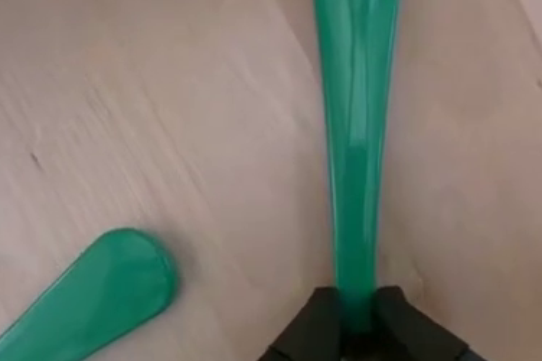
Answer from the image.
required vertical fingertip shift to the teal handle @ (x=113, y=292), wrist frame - up 8mm
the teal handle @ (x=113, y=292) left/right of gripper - left
